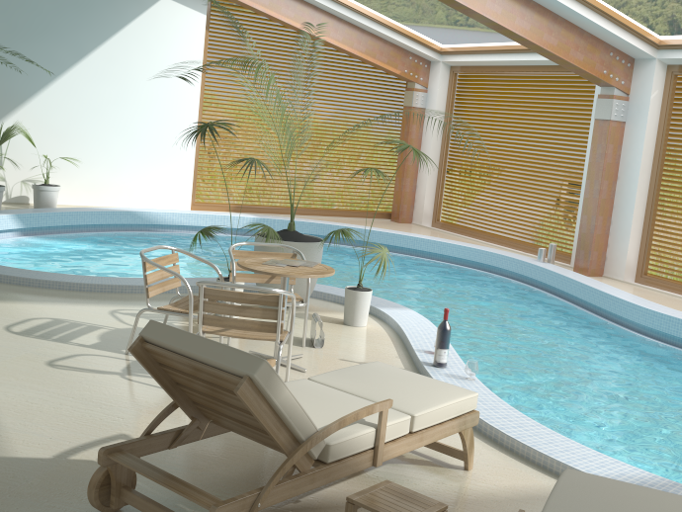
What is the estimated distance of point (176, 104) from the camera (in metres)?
14.4

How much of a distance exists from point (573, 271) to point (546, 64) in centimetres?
350

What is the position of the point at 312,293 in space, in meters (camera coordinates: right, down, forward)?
(-0.28, 0.37, 8.83)

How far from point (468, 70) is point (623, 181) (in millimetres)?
4462

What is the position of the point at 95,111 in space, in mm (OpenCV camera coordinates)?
(-3866, -2282, 13837)

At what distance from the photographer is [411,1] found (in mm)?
21098

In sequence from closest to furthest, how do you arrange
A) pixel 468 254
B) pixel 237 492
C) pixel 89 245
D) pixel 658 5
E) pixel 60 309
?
pixel 237 492
pixel 60 309
pixel 89 245
pixel 468 254
pixel 658 5

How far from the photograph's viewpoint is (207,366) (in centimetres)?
345

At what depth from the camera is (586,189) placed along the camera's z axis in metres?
12.3

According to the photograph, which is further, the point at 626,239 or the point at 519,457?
the point at 626,239

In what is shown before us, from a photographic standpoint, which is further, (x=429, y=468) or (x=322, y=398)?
(x=429, y=468)

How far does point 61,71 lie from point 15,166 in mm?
1617

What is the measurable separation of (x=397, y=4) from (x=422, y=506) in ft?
62.3

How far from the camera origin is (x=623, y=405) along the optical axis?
7.12m

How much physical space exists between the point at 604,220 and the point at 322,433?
948 centimetres

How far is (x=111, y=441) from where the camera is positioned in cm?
463

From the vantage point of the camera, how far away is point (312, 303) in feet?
28.1

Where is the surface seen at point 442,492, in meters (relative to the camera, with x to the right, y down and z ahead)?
(0.51, 1.19, 4.40)

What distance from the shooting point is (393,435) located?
4096 millimetres

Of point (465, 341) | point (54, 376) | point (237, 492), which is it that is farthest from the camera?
point (465, 341)

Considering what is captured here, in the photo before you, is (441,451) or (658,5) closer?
(441,451)

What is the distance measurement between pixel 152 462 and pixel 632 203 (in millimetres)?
9194

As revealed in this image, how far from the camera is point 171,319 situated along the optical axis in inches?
289
